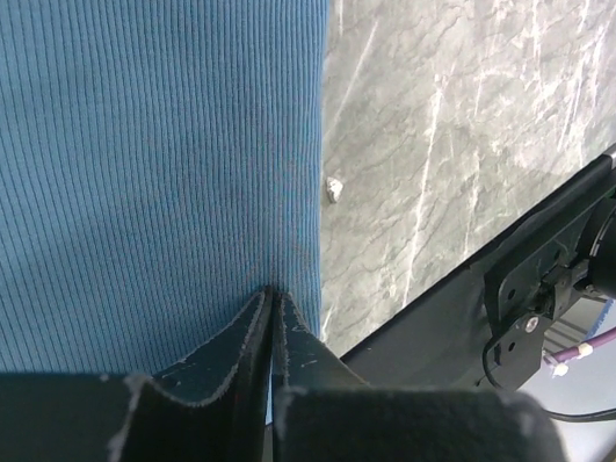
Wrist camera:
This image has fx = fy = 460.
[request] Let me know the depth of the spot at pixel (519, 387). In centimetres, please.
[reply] Approximately 30 centimetres.
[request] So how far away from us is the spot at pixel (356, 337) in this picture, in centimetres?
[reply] Approximately 19 centimetres.
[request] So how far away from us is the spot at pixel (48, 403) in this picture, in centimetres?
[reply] Approximately 3 centimetres.
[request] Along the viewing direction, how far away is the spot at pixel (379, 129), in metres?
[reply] Approximately 0.16 metres.
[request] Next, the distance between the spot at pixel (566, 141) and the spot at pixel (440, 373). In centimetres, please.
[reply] Approximately 14 centimetres.
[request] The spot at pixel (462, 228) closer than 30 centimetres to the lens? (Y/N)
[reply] Y.
